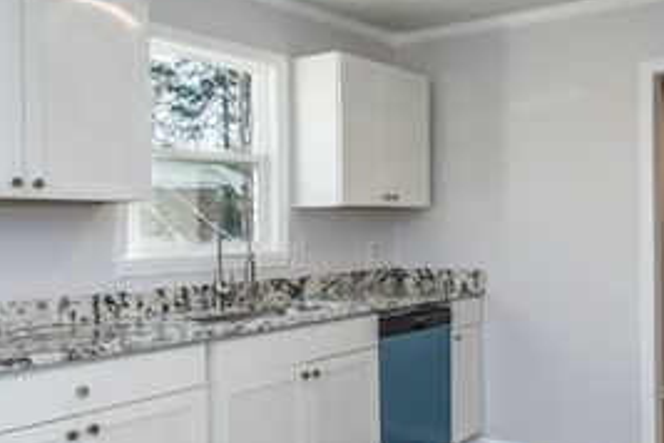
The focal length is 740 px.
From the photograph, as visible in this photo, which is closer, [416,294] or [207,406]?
[207,406]

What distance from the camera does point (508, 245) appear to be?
405 cm

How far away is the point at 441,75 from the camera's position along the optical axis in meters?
4.38

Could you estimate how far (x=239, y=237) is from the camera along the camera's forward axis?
3.77 m

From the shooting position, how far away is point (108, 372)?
2.54 m

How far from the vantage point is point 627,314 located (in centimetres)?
356

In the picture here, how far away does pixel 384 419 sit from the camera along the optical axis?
3.53m

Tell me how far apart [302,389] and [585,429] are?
5.23ft

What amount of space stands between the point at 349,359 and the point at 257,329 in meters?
0.57

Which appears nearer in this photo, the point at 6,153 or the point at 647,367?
the point at 6,153

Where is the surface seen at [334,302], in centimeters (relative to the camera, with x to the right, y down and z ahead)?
(4, 40, 371)

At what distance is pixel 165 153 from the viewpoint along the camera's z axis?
11.5 ft

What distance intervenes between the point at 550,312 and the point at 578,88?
1.22 m

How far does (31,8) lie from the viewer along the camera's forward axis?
2701 millimetres

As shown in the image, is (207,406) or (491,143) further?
(491,143)

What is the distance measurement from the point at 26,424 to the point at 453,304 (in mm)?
2210

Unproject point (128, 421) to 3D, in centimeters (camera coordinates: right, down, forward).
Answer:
(-63, 65, 258)

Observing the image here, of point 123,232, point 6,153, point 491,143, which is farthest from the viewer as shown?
point 491,143

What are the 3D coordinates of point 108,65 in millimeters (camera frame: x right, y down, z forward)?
(-776, -565, 2911)

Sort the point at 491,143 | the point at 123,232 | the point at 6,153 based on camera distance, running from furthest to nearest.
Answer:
the point at 491,143, the point at 123,232, the point at 6,153

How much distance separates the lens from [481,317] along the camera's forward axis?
4.14 metres

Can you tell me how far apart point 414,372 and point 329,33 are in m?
1.91

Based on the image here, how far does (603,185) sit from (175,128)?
2.10 meters
